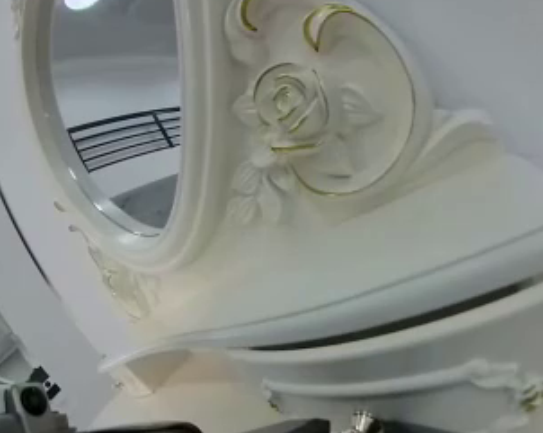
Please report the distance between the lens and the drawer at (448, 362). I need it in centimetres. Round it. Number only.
6
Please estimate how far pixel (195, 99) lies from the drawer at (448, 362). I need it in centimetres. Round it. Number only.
27
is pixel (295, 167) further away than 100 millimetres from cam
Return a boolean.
true
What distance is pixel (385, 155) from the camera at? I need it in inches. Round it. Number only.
7
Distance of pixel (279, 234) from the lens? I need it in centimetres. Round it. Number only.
27
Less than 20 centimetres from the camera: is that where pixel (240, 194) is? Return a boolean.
false
